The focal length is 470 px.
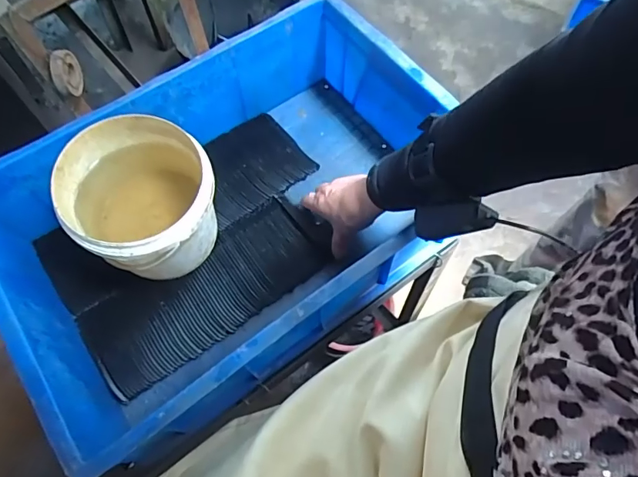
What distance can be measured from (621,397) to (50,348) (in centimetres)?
48.4

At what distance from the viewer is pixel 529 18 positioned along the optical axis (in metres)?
1.727

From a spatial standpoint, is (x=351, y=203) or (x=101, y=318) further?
(x=101, y=318)

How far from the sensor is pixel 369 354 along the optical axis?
0.416m

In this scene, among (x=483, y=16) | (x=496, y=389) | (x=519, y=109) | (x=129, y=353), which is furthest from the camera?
(x=483, y=16)

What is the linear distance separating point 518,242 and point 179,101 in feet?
3.458

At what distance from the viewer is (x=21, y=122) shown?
3.627 ft

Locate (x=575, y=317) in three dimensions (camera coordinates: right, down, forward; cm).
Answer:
(9.3, 2.9, 16.9)

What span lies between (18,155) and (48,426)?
293 millimetres

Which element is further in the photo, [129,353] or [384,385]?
[129,353]

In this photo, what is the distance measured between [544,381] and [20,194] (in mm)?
578

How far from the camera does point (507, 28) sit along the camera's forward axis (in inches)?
67.32

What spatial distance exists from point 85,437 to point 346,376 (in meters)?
0.238

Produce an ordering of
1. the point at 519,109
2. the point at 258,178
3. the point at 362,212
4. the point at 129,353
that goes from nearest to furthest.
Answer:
1. the point at 519,109
2. the point at 362,212
3. the point at 129,353
4. the point at 258,178

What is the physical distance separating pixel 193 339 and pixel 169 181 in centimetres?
20.4

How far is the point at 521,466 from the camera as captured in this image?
16.6 centimetres

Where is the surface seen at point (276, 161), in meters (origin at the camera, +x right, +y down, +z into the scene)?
(-0.061, -0.111, 0.667)

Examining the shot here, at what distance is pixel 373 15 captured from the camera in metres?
1.774

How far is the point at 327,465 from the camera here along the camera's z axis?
0.386 metres

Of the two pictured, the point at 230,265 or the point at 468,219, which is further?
the point at 230,265

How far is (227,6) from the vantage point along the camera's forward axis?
1.497m

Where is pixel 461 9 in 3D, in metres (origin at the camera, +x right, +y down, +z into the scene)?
(0.528, -0.847, 1.717)

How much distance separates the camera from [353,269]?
447 mm
